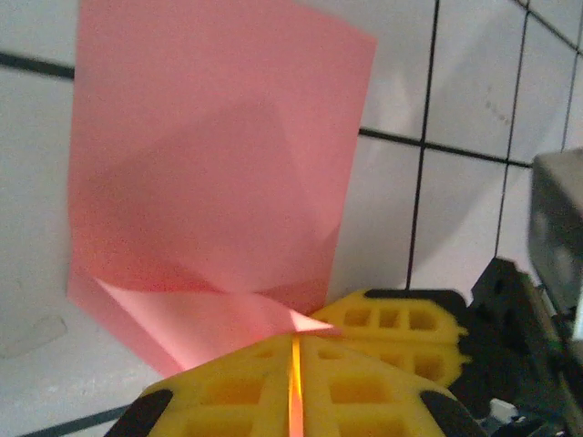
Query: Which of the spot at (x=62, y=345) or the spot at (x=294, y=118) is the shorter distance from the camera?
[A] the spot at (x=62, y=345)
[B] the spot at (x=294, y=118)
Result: A
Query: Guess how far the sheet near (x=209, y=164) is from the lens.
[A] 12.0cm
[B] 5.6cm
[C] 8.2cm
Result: A
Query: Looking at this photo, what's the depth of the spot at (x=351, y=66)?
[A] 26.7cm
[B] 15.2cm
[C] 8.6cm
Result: B
